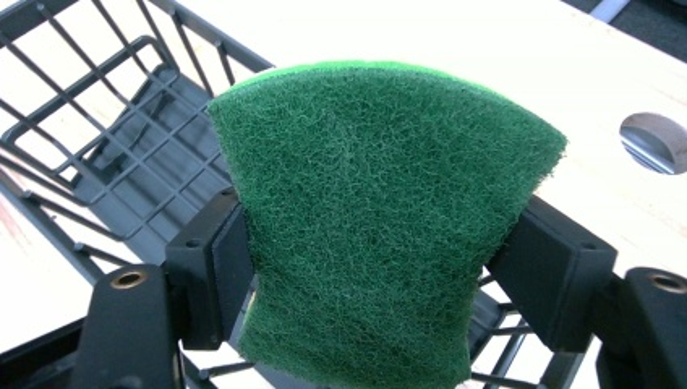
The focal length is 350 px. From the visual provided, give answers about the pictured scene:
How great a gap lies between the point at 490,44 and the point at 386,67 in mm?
255

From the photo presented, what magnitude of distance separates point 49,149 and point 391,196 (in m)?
0.26

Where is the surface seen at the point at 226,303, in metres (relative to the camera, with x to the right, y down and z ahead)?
(-0.024, 0.023, 0.073)

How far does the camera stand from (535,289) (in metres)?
0.07

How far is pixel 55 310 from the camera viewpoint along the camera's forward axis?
0.624 ft

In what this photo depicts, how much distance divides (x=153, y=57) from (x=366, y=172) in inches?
10.25

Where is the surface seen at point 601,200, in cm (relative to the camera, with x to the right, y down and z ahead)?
(16.4, 0.4, 22.1)

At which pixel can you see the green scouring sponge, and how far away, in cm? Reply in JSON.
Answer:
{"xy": [373, 226], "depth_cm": 7.8}

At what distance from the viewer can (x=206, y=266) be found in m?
0.07

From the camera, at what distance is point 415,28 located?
281 mm

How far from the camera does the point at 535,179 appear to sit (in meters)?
0.07

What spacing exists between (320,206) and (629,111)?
0.28 m

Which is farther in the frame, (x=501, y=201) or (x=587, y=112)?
(x=587, y=112)

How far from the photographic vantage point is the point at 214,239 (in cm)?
7.0

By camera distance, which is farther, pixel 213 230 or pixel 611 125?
pixel 611 125

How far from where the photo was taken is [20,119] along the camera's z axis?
163mm

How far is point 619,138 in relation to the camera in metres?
0.24
